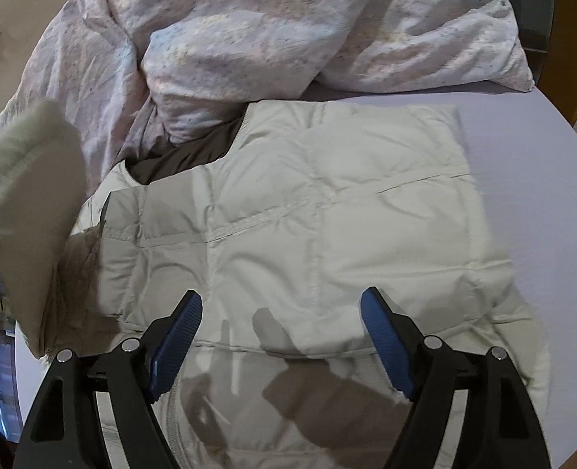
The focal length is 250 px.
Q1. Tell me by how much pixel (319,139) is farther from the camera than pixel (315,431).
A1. 89 mm

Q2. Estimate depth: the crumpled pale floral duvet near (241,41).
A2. 211 mm

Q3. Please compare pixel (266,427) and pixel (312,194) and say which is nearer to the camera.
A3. pixel (266,427)

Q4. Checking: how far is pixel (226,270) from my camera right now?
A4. 198 mm

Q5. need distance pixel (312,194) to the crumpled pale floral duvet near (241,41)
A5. 195 mm

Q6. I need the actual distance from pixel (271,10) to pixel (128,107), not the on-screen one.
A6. 219 mm

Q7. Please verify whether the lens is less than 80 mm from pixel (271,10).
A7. no

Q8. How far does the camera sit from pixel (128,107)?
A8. 257 mm

